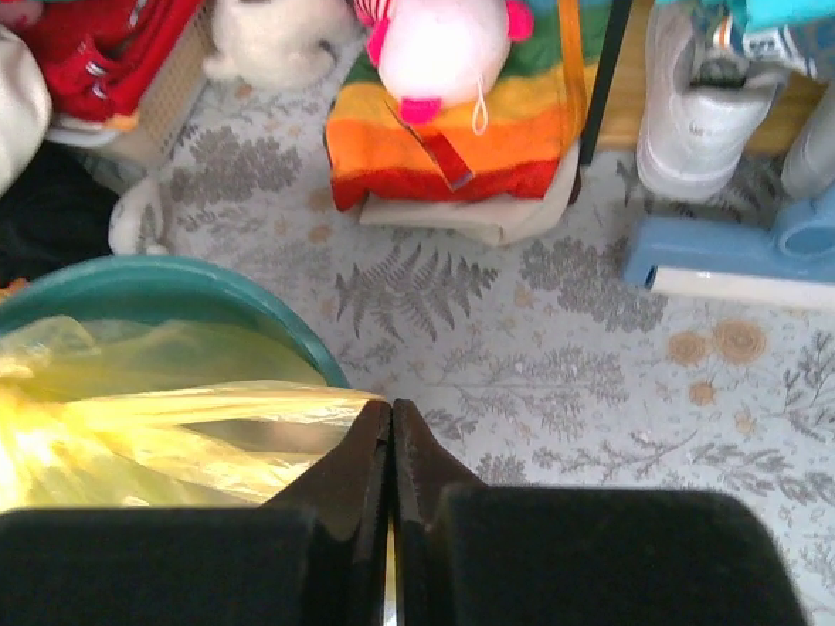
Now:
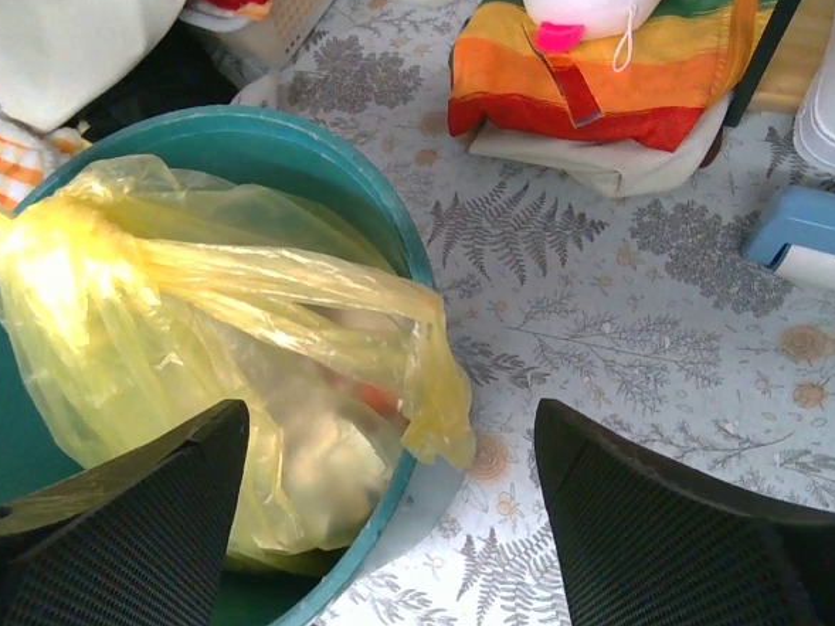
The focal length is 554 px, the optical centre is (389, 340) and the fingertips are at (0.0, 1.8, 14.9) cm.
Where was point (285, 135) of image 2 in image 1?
[183, 276]
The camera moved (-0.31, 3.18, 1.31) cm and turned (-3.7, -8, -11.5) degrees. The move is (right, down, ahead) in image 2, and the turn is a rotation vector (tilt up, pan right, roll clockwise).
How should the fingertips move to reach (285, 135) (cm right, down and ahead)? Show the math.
In image 1: (183, 276)
Lens distortion: small
With the camera's turn undone = (183, 276) rotated by (3.7, 8, 11.5) degrees = (285, 212)
Disparity in y = 212 - 135 = 77 px
Pixels from centre = 212 - 340 = -128 px
Depth = (focal length · move down - pixels from centre · move ahead) / disparity = (554 · 3.18 - (-128) · 1.31) / 77 = (1761.72 - (-167.68)) / 77 = 1929.4 / 77 = 25.1 cm
Right of the camera = (x - centre x) · depth / focal length = (285 - 389) · 25.1 / 554 = -4.7 cm
Down from the camera = (y - centre y) · depth / focal length = (135 - 340) · 25.1 / 554 = -9.3 cm
From the fingertips = (right, down, depth) - fingertips = (-4.7, -9.3, 25.1) - (0.0, 1.8, 14.9) = (-4.7, -11.1, 10.2) cm
Would closing now pinch that exact spot? no
